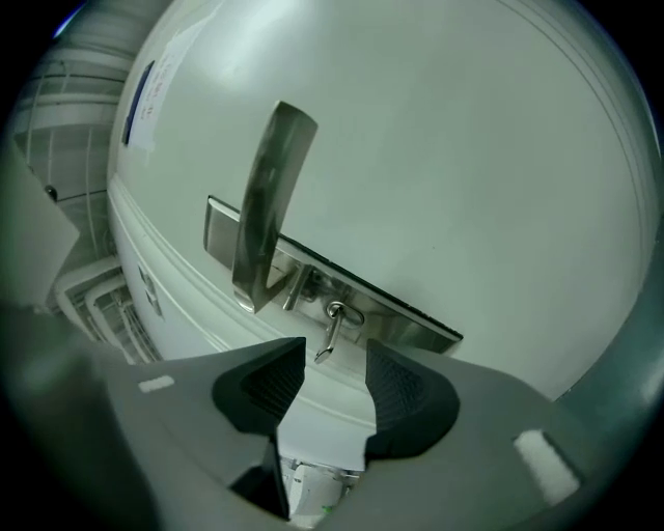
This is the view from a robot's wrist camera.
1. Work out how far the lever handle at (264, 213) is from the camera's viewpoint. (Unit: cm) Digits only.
6.9
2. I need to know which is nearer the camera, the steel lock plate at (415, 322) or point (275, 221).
point (275, 221)
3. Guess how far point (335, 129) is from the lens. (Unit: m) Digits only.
0.096
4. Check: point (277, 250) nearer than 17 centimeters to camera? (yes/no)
yes
